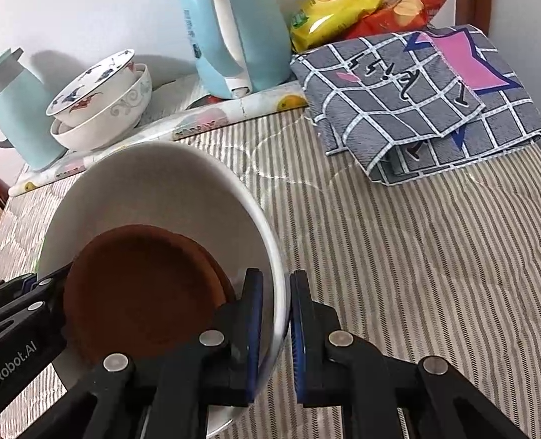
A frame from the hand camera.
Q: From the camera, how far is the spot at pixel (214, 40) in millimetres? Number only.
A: 281
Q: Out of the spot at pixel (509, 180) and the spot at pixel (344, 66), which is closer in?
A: spot at pixel (509, 180)
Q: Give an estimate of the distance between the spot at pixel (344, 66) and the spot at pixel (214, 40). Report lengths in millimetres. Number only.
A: 147
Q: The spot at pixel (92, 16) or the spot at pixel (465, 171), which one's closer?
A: spot at pixel (465, 171)
